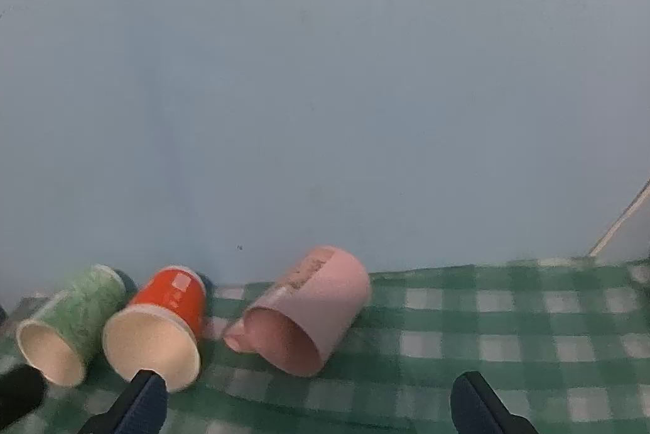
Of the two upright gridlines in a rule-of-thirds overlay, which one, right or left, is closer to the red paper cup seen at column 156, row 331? left
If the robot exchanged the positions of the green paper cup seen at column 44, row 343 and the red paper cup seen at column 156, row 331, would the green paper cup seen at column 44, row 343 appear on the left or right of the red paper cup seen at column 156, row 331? right
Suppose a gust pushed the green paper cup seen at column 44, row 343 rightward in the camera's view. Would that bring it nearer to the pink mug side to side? yes
